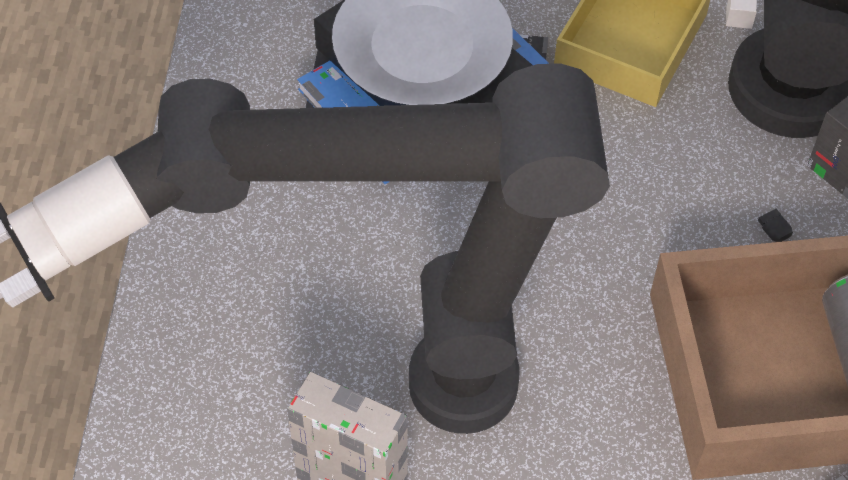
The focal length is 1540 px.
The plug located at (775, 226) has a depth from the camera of one hundred fifty-five centimetres.
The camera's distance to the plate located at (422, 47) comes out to one hundred fifty-nine centimetres.
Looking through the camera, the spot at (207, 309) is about one hundred fifty-one centimetres away.
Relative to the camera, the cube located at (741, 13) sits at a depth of one hundred sixty-nine centimetres.
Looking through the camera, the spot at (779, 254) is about one hundred forty-six centimetres away.
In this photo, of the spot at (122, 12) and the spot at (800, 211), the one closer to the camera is the spot at (800, 211).
